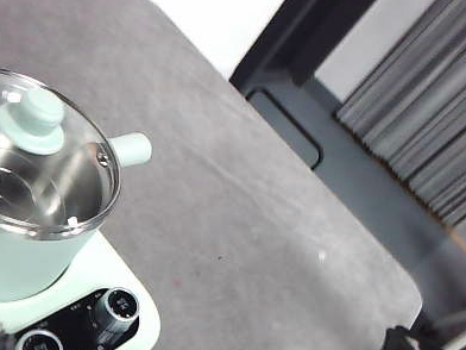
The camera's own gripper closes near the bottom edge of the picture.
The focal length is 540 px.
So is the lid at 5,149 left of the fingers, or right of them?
left
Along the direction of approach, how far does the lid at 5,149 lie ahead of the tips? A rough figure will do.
about 10 inches
